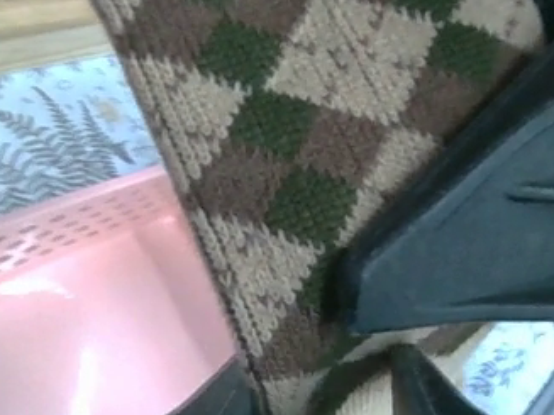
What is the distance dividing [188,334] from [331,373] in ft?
1.065

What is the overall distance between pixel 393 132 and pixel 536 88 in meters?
0.025

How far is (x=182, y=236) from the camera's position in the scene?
0.466 metres

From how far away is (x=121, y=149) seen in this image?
46.9 cm

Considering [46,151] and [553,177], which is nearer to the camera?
[553,177]

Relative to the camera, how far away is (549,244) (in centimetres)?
13.2

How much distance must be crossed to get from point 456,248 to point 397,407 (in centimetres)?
2.8

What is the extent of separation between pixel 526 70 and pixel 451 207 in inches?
1.19

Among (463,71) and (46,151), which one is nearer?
(463,71)

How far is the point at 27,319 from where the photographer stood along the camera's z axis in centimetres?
37.9

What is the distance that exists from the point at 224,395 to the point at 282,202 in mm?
31

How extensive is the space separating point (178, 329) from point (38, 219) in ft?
0.452

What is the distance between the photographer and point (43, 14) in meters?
0.409

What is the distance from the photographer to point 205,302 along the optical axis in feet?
1.493

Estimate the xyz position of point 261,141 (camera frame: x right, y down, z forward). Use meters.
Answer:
(-0.002, -0.010, 0.116)

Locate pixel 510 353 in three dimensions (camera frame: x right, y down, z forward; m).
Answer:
(0.215, 0.134, 0.646)

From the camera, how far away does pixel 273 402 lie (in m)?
0.116

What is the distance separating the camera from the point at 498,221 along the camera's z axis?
122 millimetres

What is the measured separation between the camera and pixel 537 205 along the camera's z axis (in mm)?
127

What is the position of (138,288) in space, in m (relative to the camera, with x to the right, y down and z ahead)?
(-0.079, 0.048, 0.429)
